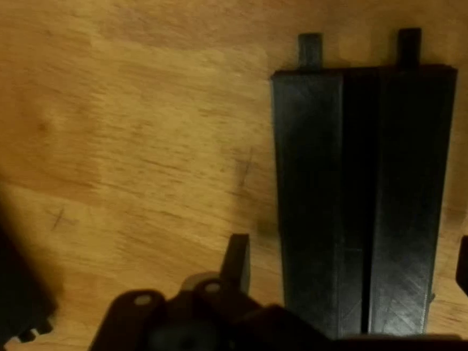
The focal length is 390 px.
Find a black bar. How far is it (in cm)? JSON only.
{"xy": [357, 197], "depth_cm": 15.5}
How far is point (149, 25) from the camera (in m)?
0.15
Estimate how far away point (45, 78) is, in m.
0.16
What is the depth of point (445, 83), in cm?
13.4
